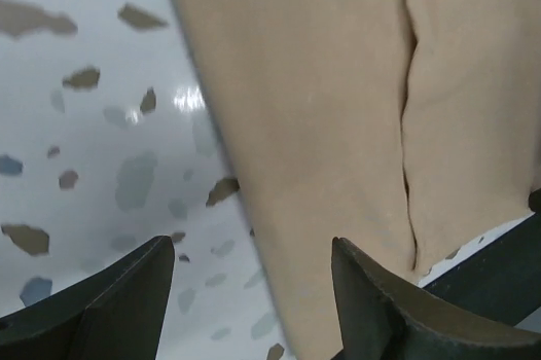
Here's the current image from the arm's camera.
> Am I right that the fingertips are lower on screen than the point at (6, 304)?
No
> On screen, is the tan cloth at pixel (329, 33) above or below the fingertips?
Above
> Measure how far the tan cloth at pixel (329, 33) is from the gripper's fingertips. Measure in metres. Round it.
Roughly 0.11 metres
